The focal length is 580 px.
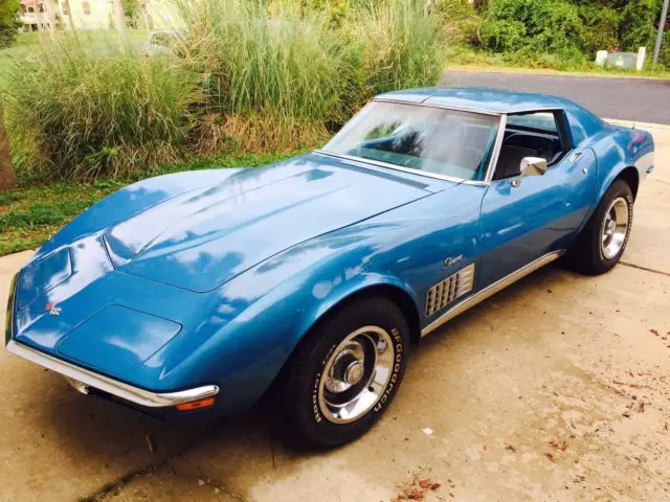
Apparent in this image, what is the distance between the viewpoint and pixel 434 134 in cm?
336

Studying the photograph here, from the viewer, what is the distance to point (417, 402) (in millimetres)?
2750

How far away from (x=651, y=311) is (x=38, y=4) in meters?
6.57

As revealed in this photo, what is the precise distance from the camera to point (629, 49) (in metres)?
22.5

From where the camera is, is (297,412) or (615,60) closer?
(297,412)

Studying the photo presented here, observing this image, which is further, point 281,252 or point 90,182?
point 90,182

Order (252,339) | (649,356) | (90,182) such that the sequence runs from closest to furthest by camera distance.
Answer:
(252,339) → (649,356) → (90,182)

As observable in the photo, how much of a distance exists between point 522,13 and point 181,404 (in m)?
24.7

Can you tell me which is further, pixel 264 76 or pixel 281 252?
pixel 264 76

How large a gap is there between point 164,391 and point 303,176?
5.60 feet

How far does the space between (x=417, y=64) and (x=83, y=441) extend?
23.4ft

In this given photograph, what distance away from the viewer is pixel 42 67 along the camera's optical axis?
603 centimetres

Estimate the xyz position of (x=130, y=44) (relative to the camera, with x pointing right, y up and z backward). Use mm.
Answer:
(-2283, 2307, -6430)

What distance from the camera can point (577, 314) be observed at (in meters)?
3.63

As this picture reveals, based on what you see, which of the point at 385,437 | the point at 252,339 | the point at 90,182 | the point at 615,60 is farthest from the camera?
the point at 615,60

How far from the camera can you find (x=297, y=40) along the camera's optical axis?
734cm

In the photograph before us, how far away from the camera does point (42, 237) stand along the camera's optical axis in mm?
4555

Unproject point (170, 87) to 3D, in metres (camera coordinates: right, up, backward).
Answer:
(-1.83, 1.82, -6.39)

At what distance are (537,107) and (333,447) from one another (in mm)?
2470

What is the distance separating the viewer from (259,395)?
6.81ft

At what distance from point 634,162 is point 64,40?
18.8ft

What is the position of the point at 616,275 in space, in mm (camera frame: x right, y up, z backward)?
(2042, -179, -4188)

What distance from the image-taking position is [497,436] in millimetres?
2523
